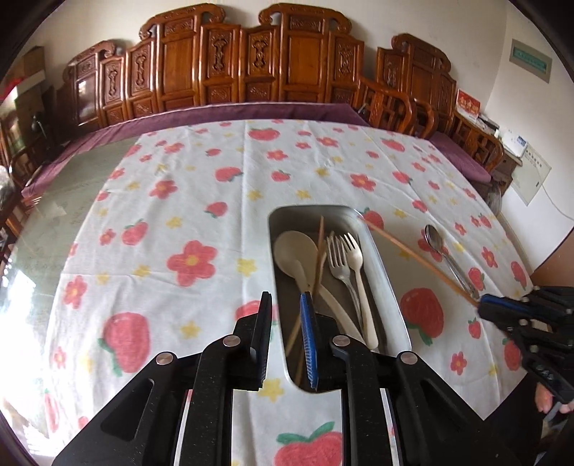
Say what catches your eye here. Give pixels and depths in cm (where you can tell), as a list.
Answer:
- tablecloth [179, 201]: 34.0 cm
- glass-topped table [72, 186]
- metal tray [376, 272]: 23.8 cm
- white spoon [296, 255]: 26.4 cm

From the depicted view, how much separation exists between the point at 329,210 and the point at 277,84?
1094mm

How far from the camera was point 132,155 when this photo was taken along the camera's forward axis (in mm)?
438

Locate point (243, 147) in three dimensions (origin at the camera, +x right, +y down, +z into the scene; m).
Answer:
(-0.099, -0.218, 0.459)

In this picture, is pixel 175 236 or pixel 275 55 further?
pixel 275 55

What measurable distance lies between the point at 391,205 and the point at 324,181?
0.135 m

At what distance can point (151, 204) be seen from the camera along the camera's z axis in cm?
33.2

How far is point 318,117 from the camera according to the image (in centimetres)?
89.7

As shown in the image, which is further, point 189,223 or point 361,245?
point 189,223

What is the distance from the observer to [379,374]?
6.7cm

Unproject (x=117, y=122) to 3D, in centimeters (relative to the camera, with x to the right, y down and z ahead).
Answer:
(-105.9, -76.1, 91.4)

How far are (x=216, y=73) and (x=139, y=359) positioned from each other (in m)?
1.289

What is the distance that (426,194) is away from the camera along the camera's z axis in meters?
0.420

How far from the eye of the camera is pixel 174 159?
1.378 ft

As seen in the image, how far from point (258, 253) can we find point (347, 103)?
122.4cm

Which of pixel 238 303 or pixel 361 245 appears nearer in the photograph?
pixel 238 303

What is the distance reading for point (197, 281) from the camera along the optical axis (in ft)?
0.838

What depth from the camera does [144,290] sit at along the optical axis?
0.238m
